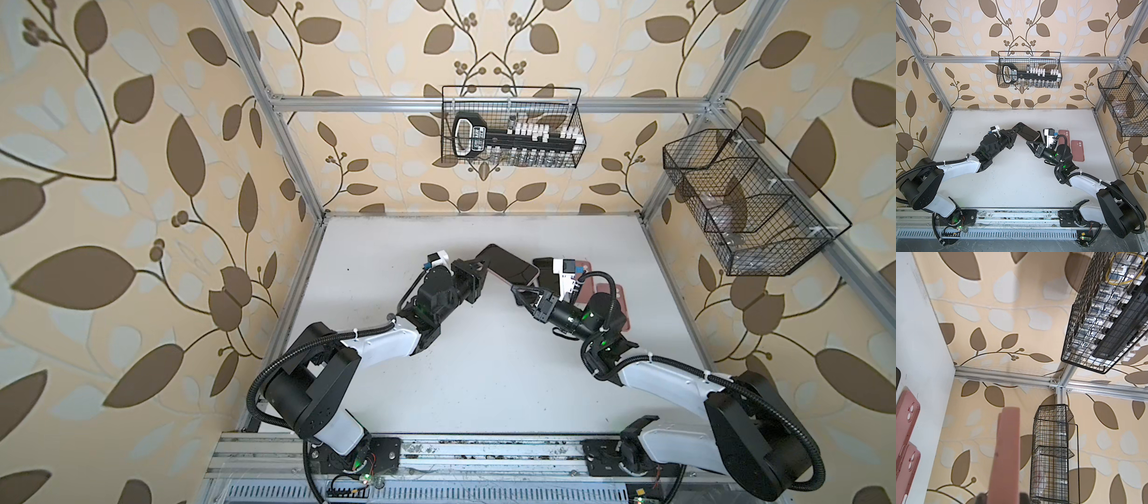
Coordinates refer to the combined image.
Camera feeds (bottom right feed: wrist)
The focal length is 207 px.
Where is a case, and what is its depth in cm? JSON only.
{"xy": [1006, 453], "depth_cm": 8.6}
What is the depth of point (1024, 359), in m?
0.720
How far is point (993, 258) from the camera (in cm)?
42.7
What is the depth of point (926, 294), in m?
0.480
